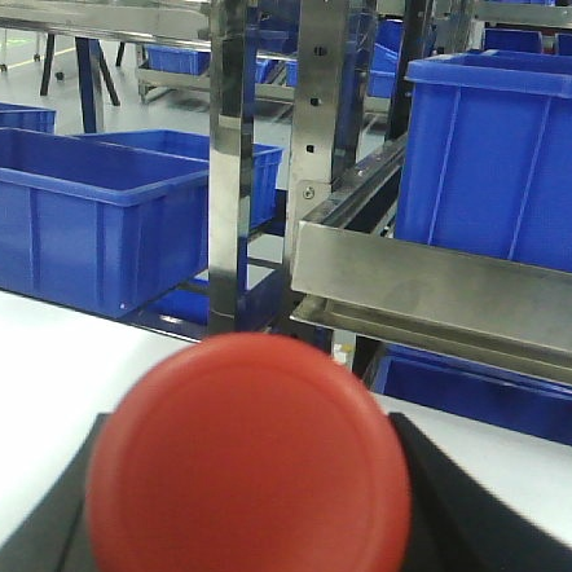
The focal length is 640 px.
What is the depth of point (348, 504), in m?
0.083
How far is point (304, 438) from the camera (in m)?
0.085
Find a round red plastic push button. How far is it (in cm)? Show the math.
Pixel: (249, 479)
Edges: (89, 477), (407, 477)
Span in pixels = 407 - 89 = 318 px
True span: about 4.1 cm
Depth = focal length * true span / span in pixels = 640 * 4.1 / 318 = 8.3 cm
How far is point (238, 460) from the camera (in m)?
0.084
